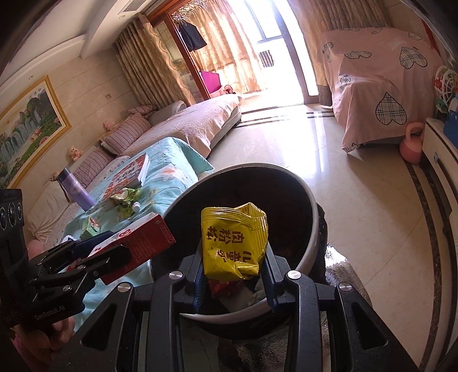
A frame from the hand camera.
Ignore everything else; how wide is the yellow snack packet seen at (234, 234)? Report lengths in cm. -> 3.8 cm
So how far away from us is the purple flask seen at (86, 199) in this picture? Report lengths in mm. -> 500 mm
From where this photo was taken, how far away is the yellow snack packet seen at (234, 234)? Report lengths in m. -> 0.102 m
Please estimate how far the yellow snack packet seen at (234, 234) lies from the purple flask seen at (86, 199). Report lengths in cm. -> 68.5 cm
